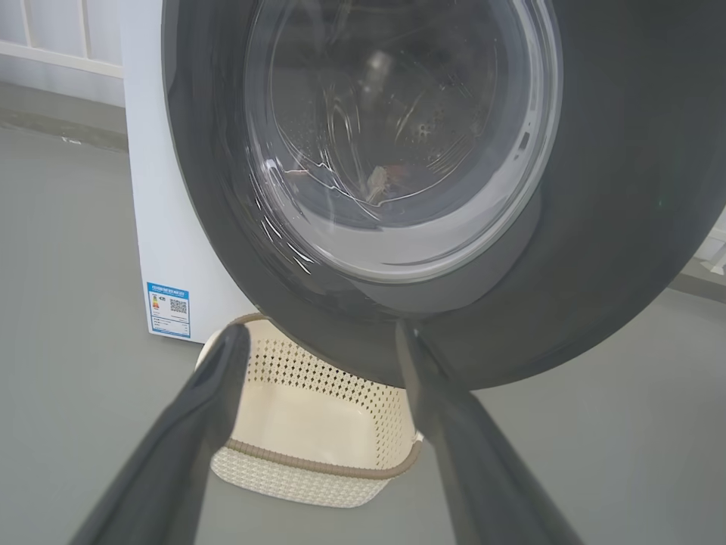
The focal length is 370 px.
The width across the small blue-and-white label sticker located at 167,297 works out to 0.062 m.
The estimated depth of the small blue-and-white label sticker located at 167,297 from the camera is 0.553 m.
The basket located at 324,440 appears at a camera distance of 0.544 m.
